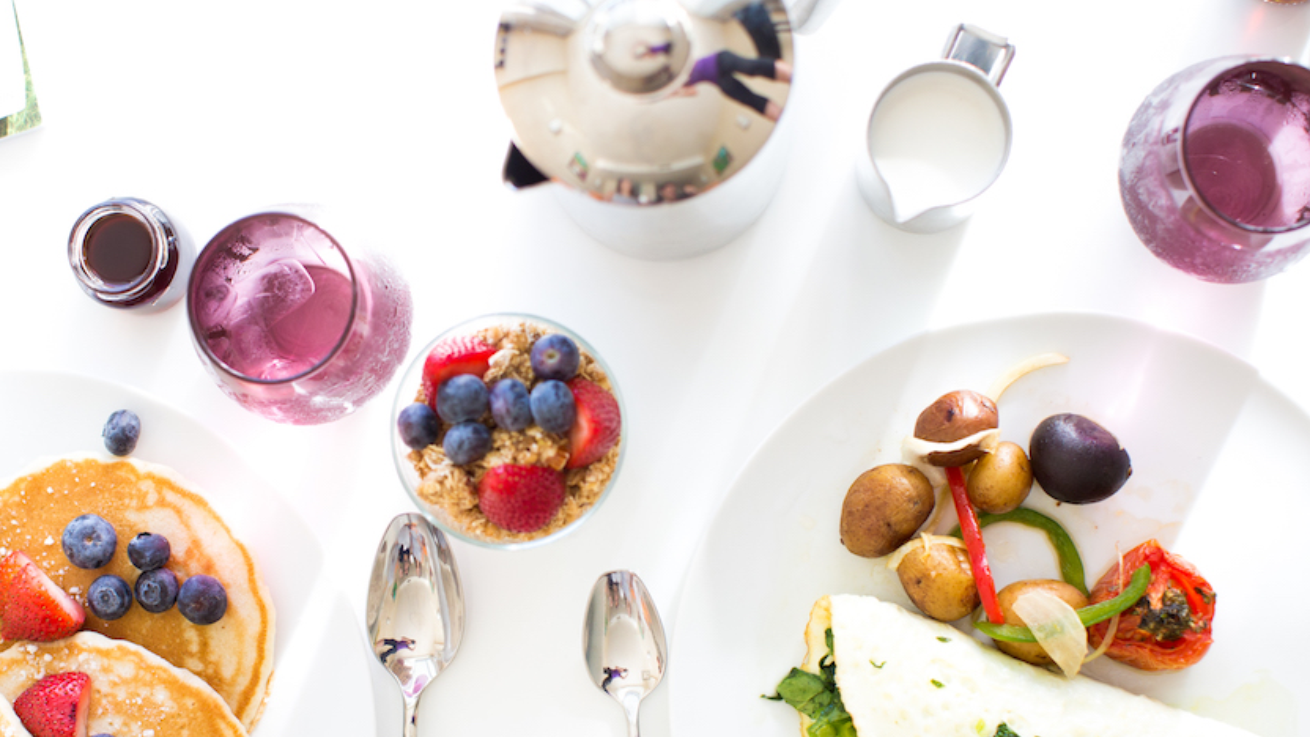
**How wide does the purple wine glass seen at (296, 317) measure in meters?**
0.076

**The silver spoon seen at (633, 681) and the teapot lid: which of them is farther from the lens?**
silver spoon

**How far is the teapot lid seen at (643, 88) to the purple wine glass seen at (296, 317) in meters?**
0.147

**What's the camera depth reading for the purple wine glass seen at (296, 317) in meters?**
0.383

